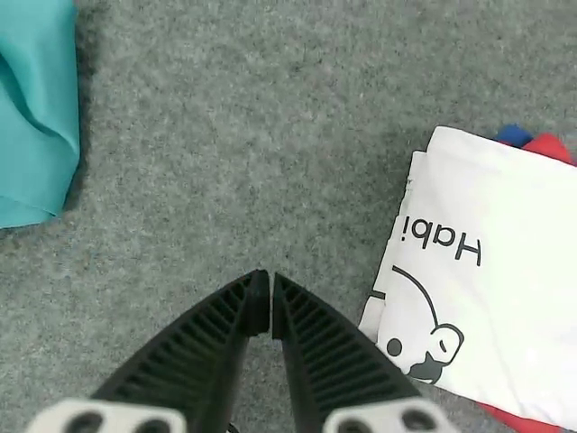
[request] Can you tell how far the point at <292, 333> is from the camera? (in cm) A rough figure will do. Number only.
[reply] 10
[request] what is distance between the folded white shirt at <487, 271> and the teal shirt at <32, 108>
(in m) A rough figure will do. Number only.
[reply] 0.30
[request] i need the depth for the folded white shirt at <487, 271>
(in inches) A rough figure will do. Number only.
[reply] 11
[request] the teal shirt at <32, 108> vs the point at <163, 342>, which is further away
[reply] teal shirt at <32, 108>
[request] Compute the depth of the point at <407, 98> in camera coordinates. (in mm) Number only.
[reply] 305
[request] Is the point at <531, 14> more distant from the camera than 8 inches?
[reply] Yes.
